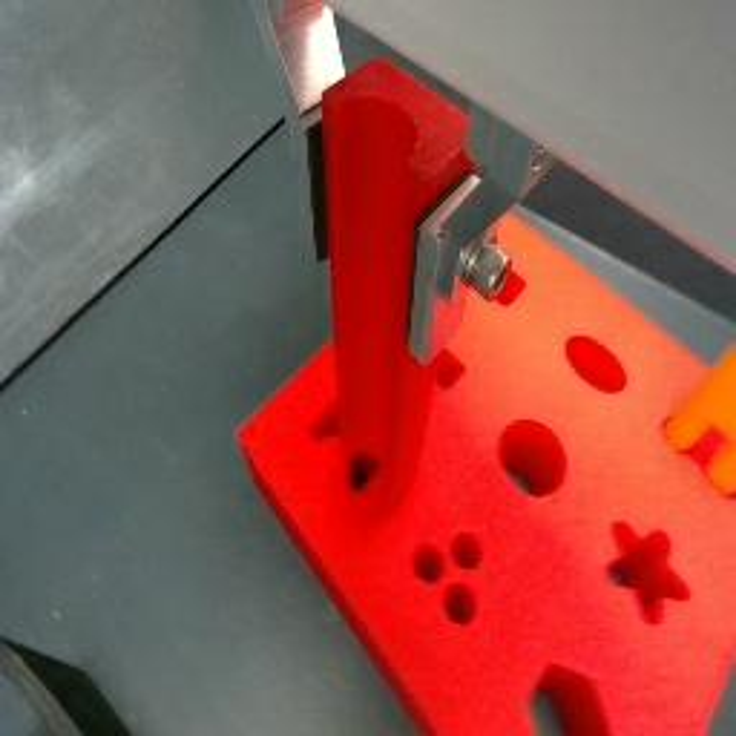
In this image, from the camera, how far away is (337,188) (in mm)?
134

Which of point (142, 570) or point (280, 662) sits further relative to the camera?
point (142, 570)

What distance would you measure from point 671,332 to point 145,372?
1.323 ft

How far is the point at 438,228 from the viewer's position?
115 millimetres

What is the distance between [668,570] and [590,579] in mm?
41

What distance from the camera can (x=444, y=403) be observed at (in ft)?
0.86

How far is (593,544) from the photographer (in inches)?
8.86

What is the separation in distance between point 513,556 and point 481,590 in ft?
0.07

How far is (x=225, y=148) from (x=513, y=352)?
1.007ft

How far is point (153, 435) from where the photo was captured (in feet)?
1.01

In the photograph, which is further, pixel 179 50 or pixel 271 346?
pixel 179 50

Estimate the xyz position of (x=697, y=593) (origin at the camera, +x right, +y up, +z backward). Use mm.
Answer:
(163, -82, -215)

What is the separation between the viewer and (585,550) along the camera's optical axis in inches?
8.82

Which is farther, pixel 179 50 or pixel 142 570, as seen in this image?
pixel 179 50

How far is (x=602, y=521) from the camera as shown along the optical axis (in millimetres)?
230

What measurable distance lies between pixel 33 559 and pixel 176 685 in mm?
113

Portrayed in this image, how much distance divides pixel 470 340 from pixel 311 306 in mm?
135

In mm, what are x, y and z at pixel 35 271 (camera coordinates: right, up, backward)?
(-244, 54, -335)

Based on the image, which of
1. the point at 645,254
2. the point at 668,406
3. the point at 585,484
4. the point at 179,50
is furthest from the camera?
the point at 179,50

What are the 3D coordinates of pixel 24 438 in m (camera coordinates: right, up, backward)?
(-0.232, -0.037, -0.308)

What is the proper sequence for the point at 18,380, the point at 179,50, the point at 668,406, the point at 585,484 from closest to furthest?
1. the point at 585,484
2. the point at 668,406
3. the point at 18,380
4. the point at 179,50

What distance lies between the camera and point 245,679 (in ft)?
0.80

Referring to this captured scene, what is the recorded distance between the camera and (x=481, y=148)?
0.329 ft
